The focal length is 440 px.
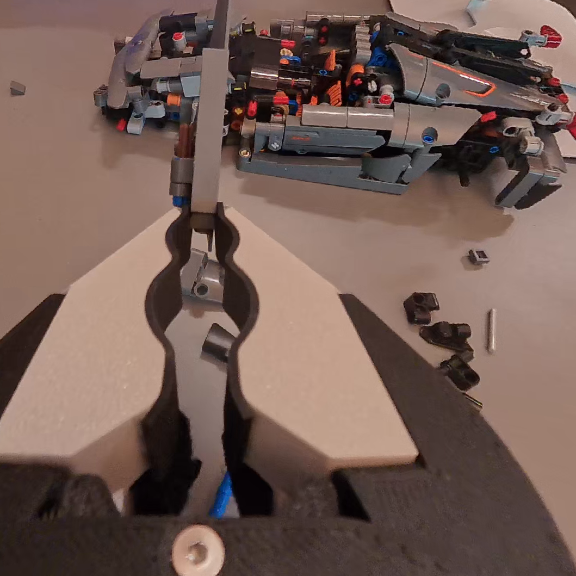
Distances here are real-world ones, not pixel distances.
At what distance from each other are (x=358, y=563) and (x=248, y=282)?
5.7 cm

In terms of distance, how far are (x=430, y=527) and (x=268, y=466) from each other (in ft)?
0.080

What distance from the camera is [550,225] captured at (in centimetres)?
29.5

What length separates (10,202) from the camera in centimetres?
21.8

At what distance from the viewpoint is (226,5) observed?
0.141m

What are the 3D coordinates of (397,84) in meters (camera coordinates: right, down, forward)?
(0.059, -0.116, 0.253)

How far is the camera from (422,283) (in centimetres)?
25.2

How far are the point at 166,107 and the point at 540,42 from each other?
23.4cm

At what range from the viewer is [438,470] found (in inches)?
2.76

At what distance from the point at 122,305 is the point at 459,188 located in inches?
10.23

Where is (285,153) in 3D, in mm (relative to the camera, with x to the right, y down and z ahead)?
(-4, -84, 266)

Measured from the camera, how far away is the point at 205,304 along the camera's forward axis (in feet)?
0.708

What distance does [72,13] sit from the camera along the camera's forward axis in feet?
1.035

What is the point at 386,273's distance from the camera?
251mm

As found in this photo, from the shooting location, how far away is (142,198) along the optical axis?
0.785ft

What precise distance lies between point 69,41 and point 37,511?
355mm

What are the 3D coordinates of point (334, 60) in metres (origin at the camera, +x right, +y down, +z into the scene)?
(0.028, -0.149, 0.284)
